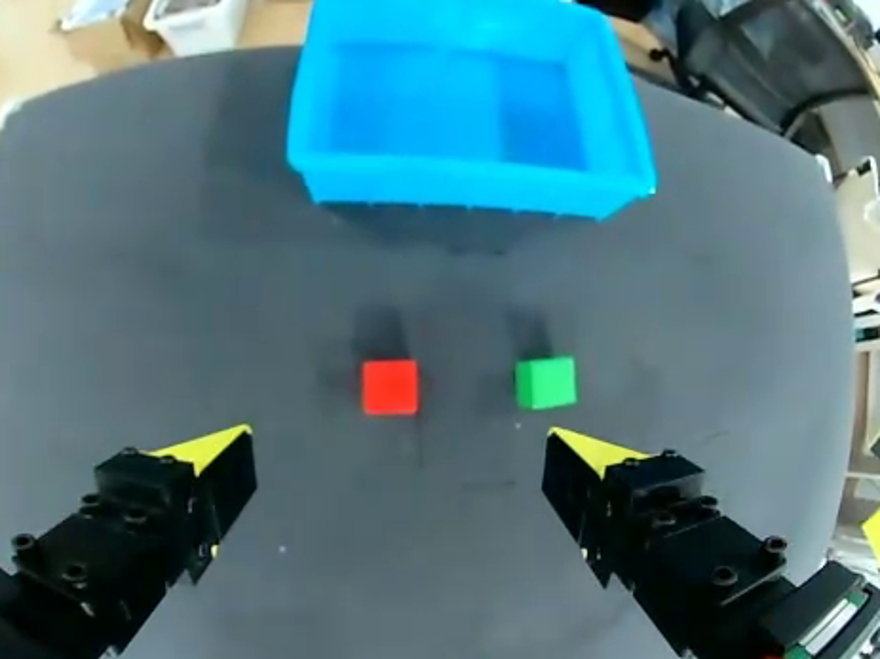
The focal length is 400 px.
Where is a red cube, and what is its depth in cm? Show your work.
Location: (390, 386)
Opposite edges: (362, 387), (419, 387)
Apparent size = 419 - 362 = 57 px
Real size ~ 3.3 cm
Depth = focal length * real size / apparent size = 400 * 3.3 / 57 = 23.2 cm
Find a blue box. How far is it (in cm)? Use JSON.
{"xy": [470, 177], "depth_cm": 22.6}
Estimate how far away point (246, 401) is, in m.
0.25
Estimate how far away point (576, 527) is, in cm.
7.2
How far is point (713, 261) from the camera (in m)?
0.29
